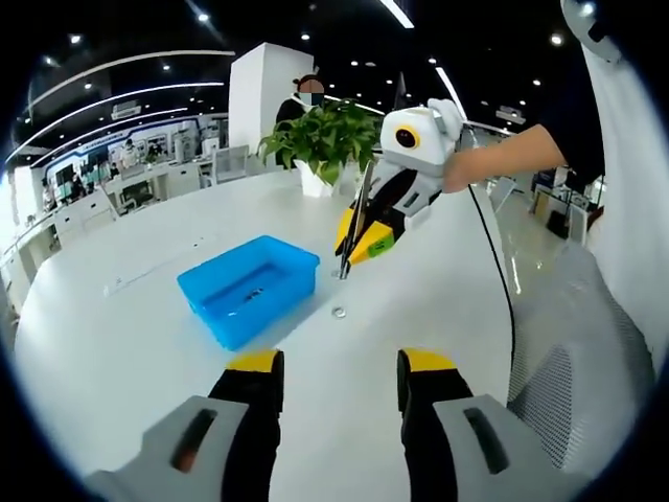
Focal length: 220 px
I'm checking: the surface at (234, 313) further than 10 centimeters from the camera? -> Yes
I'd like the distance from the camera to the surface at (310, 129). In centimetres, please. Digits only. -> 59.9
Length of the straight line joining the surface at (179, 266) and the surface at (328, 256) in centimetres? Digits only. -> 29.1
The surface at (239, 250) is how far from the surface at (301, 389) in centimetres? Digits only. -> 22.0
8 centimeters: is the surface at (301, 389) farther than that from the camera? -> Yes
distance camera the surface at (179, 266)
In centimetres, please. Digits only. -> 33.7
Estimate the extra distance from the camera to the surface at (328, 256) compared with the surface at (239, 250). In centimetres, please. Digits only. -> 9.3
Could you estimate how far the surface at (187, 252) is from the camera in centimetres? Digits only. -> 38.1
